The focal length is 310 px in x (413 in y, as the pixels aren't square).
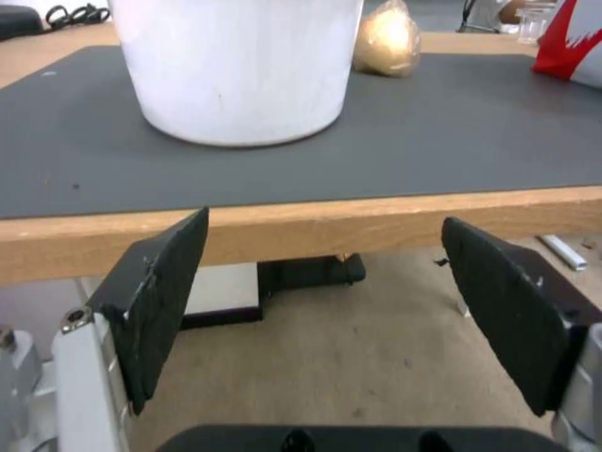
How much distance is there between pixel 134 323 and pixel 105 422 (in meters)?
0.023

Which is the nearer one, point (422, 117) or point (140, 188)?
point (140, 188)

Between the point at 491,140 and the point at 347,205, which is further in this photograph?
the point at 491,140

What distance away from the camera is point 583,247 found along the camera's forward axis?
1.493 meters

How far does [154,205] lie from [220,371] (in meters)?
0.886

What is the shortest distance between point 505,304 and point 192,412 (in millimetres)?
966

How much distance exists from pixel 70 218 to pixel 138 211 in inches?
1.49

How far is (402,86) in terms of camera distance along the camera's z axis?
388mm

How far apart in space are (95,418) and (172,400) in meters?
0.989

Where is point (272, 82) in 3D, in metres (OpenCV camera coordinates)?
(-0.019, -0.076, 0.215)

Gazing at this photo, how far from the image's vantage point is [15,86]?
32.1 cm

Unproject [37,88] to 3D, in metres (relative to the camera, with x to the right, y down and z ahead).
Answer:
(-0.276, -0.111, 0.321)

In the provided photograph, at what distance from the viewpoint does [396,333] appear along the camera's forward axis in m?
1.099

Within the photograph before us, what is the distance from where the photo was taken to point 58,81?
34.2cm

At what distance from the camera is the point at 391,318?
3.759 feet

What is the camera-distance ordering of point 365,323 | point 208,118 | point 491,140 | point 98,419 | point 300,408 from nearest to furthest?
point 98,419, point 208,118, point 491,140, point 300,408, point 365,323

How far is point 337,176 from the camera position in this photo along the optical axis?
22.0 centimetres

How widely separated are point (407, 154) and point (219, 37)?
156 mm

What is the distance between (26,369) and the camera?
74 mm

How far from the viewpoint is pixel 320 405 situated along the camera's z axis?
2.984 feet

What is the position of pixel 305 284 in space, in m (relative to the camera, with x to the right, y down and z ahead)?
(0.022, 0.167, 1.224)

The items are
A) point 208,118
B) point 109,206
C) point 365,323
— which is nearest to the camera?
point 109,206

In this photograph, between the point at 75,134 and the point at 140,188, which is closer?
the point at 140,188
